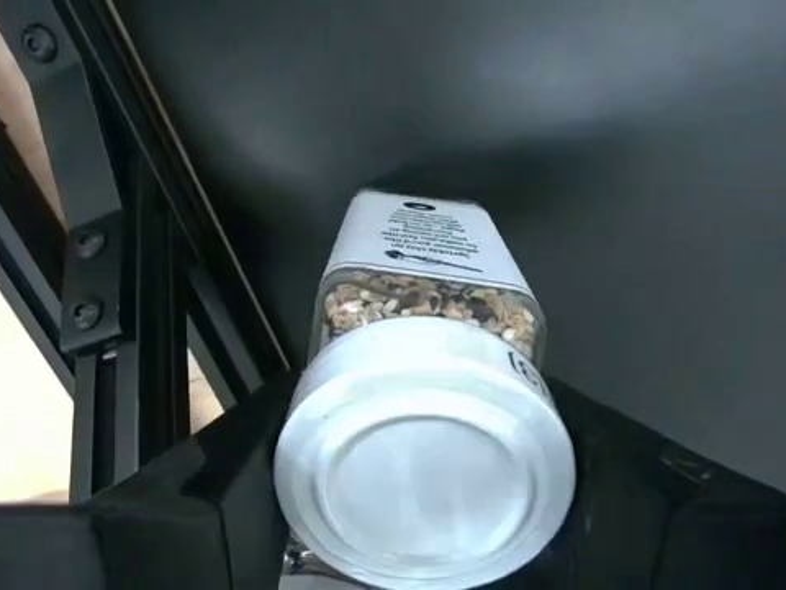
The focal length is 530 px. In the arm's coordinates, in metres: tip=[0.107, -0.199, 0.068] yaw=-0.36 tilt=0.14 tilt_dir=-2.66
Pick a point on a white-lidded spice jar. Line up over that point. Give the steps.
White-lidded spice jar: at (426, 408)
Where the gripper would land: (410, 393)
Gap right in the picture ≈ 0.001 m
Gap up in the picture ≈ 0.019 m (as if seen from straight overhead; perspective puts the point's pixel below the landing spot)
Picture right, in the arm's axes = (cos(yaw), sin(yaw)) = (cos(-0.36), sin(-0.36)) = (0.936, -0.352)
Picture up, in the arm's axes = (-sin(yaw), cos(yaw)) = (0.352, 0.936)
Move = gap right * picture right + gap up * picture up = 0.001 * (0.936, -0.352) + 0.019 * (0.352, 0.936) = (0.008, 0.017) m
New position = tip + move = (0.107, -0.199) + (0.008, 0.017) = (0.115, -0.182) m
Length of the move = sqrt(0.008^2 + 0.017^2) = 0.019 m
Lined up already (within 0.02 m)? 0.019 < 0.02, so yes
